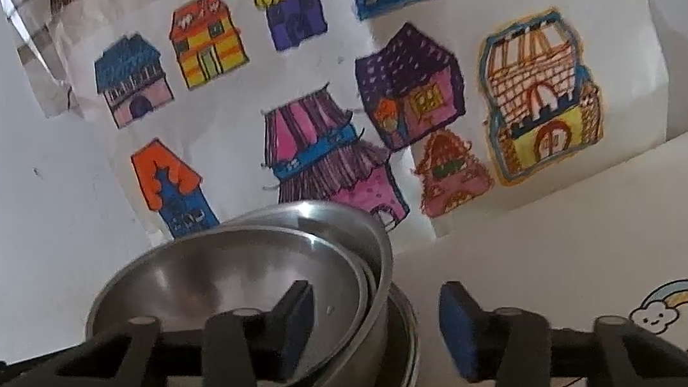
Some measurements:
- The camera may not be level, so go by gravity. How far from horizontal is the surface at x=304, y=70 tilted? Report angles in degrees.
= 88
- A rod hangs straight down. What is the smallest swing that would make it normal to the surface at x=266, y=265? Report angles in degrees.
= 58
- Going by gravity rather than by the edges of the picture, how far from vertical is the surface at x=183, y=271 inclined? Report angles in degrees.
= 26
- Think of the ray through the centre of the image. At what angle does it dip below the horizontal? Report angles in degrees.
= 26
